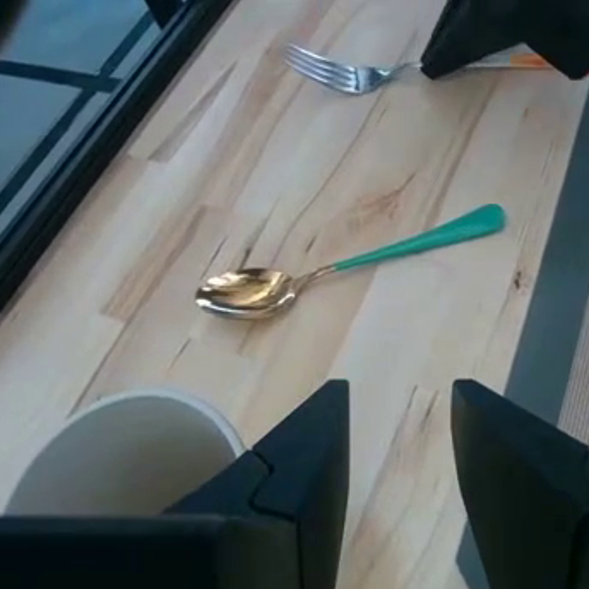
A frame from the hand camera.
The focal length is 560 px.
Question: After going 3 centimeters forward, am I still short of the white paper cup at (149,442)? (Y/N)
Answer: Y

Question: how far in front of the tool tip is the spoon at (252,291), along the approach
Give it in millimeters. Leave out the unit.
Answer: 198

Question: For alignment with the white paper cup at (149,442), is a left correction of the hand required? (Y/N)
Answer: Y

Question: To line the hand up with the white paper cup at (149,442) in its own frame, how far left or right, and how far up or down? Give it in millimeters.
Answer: left 78, down 49

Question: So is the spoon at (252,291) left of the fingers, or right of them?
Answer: left

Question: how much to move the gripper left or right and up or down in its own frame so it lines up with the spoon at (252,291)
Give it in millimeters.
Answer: left 67, down 40

